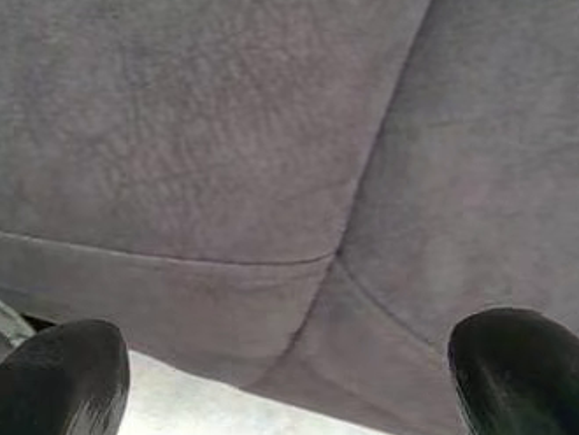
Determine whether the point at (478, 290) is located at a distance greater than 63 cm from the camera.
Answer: No.
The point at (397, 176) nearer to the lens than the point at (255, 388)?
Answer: Yes.
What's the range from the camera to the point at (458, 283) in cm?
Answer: About 25.3 cm from the camera.
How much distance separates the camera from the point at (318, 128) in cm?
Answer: Somewhere near 23.1 cm.
